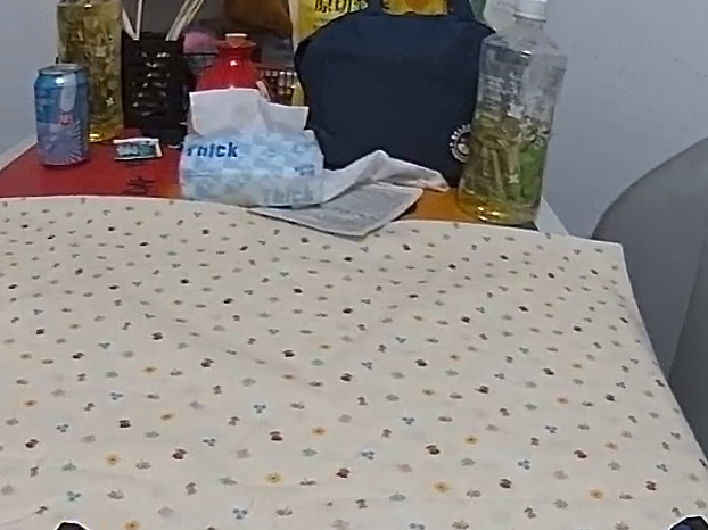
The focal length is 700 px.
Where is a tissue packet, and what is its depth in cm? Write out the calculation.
Position in the image: (268, 166)
Opposite edges: (179, 168), (322, 168)
Size in the image = 322 - 179 = 143 px
Physical size ≈ 13.7 cm
Distance = focal length × physical size / size in the image = 700 × 13.7 / 143 = 67.1 cm
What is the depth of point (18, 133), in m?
1.055
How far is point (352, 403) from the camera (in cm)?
42.9
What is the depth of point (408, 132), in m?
0.746
